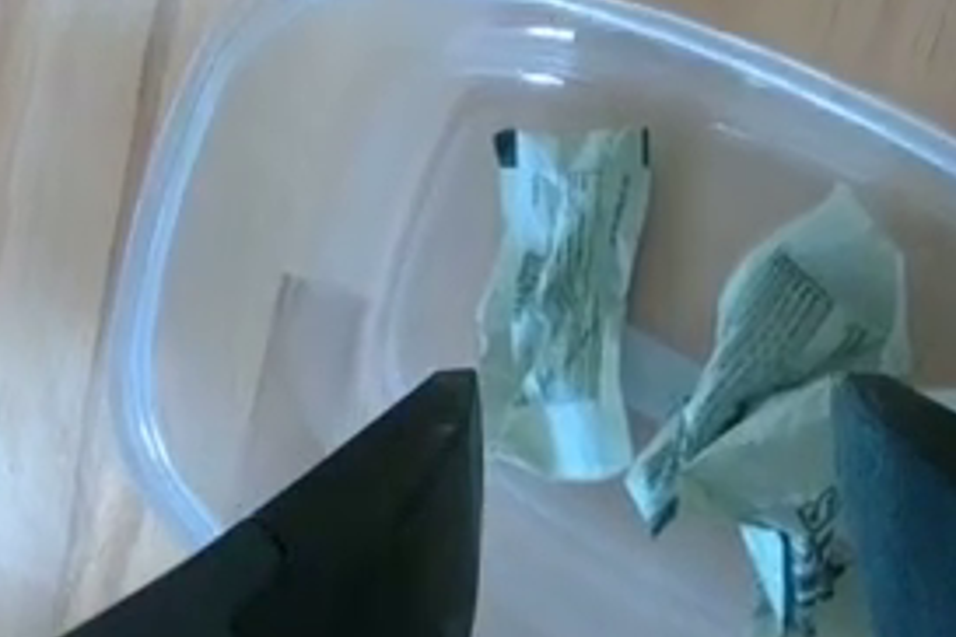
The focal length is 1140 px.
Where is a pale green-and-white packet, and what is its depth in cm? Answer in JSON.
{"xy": [569, 176], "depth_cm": 18.2}
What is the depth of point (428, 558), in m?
0.080
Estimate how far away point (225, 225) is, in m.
0.228
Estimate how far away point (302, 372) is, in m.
0.217
